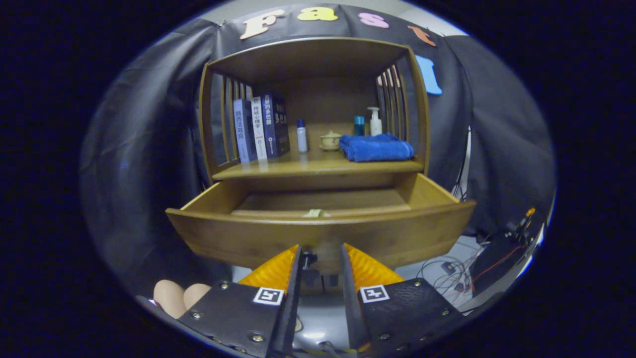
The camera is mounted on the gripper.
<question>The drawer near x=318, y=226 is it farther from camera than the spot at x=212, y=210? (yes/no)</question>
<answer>No.</answer>
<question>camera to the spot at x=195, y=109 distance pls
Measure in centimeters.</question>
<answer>About 52.3 cm.</answer>
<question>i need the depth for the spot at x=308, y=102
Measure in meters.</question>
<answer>About 0.592 m.</answer>
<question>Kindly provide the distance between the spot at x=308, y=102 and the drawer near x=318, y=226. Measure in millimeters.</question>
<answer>About 620 mm.</answer>
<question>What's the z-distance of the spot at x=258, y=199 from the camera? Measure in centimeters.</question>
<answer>About 47.7 cm.</answer>
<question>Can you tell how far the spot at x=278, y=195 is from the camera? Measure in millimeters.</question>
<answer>About 494 mm.</answer>
